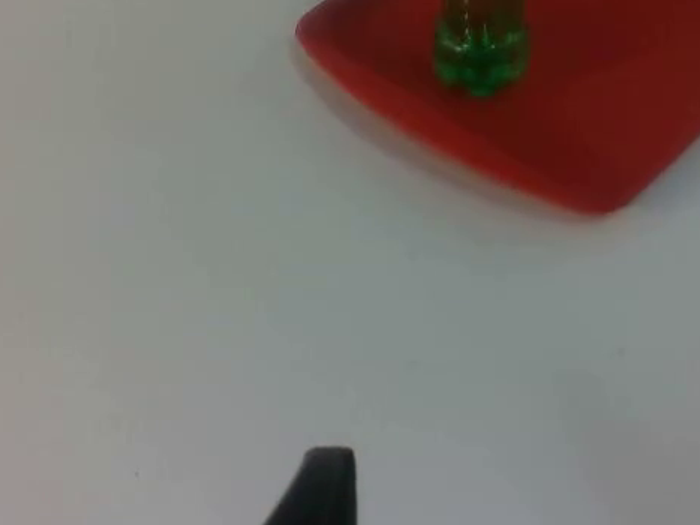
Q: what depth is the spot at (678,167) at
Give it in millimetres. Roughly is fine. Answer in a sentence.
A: In this image, the depth of the spot at (678,167) is roughly 527 mm.
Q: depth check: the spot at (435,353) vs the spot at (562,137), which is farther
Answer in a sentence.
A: Of the pair the spot at (435,353) and the spot at (562,137), the one farther out is the spot at (562,137).
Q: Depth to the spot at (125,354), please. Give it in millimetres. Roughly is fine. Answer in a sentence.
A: The camera sees the spot at (125,354) at a depth of 476 mm.
